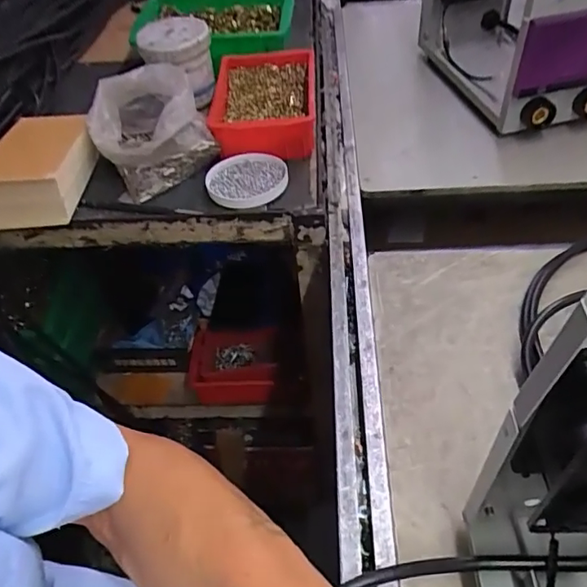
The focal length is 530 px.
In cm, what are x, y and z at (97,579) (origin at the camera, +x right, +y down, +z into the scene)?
(-16.7, 24.3, 45.3)

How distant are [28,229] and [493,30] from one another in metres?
0.76

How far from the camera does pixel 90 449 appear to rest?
0.29 meters

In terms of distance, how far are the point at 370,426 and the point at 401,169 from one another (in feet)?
1.61

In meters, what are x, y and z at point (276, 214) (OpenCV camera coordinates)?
(-0.019, -0.089, 0.606)

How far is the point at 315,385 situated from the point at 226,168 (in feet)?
1.26

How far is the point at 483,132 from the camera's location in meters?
0.80

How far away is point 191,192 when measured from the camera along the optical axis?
2.101ft

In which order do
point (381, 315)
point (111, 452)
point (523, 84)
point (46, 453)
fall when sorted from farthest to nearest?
point (523, 84) > point (381, 315) > point (111, 452) > point (46, 453)

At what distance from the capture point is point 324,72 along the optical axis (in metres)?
0.86

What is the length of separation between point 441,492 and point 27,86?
0.78m

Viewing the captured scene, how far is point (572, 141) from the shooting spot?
0.69 meters

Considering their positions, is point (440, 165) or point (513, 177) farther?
point (440, 165)

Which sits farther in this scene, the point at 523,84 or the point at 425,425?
the point at 523,84

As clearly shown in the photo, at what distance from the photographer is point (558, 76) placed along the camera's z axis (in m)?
0.61

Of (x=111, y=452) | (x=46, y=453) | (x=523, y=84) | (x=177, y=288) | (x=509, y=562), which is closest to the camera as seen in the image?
(x=46, y=453)

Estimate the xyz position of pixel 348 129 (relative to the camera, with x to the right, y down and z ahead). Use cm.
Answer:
(7.5, -22.3, 72.2)

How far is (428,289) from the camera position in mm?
534

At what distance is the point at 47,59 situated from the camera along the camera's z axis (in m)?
0.80

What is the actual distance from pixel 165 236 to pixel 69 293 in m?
0.39

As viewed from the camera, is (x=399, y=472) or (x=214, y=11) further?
(x=214, y=11)

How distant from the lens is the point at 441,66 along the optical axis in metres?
0.75

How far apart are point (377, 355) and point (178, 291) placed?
59.9cm
